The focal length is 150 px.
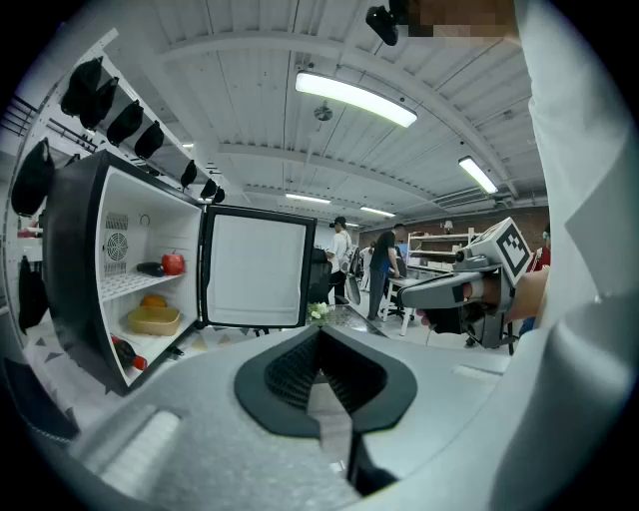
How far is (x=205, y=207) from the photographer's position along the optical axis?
0.462m

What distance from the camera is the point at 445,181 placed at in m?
2.553

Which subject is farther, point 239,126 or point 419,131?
point 239,126

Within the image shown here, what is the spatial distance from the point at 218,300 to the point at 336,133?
8.574ft

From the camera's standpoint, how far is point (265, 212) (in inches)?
20.77

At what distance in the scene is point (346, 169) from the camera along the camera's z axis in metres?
2.854

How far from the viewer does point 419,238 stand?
14.052ft

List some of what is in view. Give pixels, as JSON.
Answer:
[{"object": "container", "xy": [156, 321]}]

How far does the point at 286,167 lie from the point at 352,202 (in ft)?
7.787

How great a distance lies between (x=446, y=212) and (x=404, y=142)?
3080 millimetres

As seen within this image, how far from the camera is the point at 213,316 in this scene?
45.7cm

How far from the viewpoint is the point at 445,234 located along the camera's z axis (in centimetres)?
348.6

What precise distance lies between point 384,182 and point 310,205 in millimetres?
2285

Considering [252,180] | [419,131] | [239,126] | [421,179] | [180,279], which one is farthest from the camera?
[252,180]

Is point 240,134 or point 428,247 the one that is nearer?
point 240,134

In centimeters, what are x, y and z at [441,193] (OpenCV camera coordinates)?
(320.3, -159.6, 315.0)

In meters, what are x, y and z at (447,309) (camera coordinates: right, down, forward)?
(0.178, 0.078, 0.165)

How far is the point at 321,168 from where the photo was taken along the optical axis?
285.6cm
